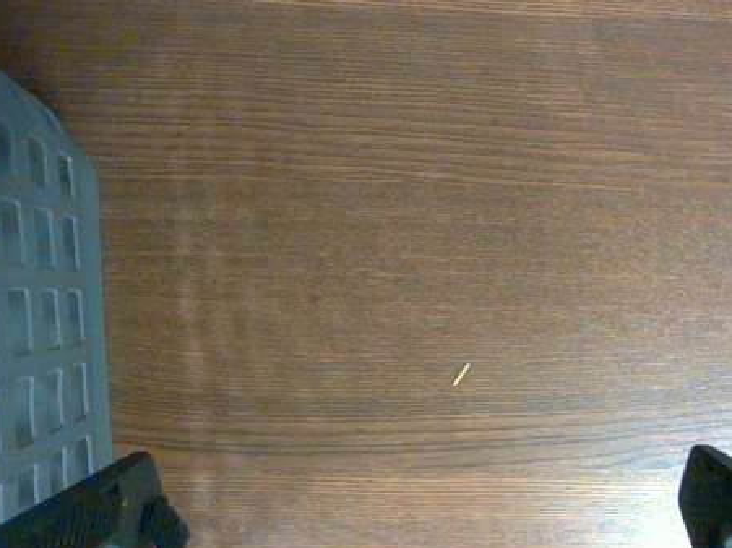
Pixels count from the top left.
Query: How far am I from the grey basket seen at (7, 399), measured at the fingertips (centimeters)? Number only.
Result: 21.2
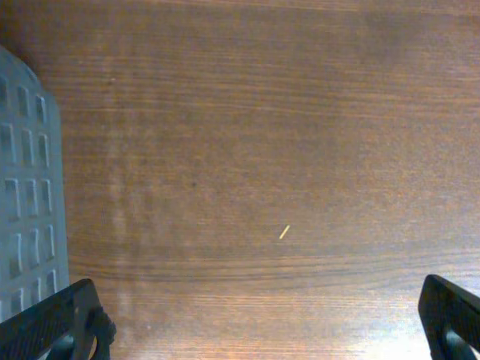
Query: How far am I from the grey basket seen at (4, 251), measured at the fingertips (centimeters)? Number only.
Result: 21.2
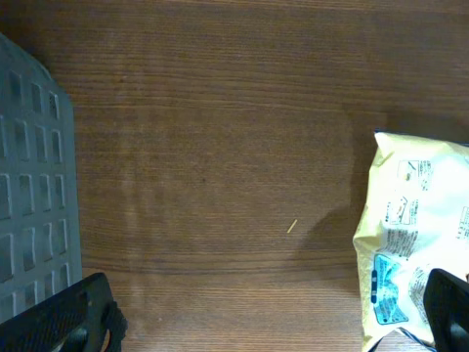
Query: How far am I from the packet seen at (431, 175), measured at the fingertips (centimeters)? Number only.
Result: 24.9
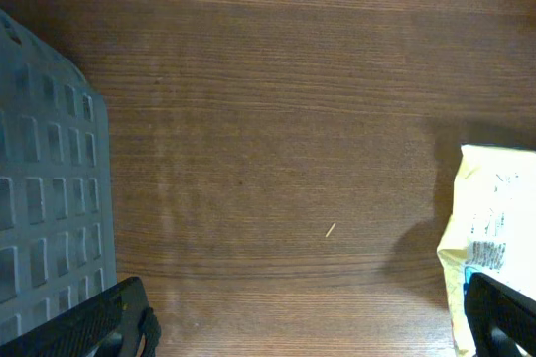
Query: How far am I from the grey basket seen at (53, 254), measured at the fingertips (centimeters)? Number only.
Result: 19.4
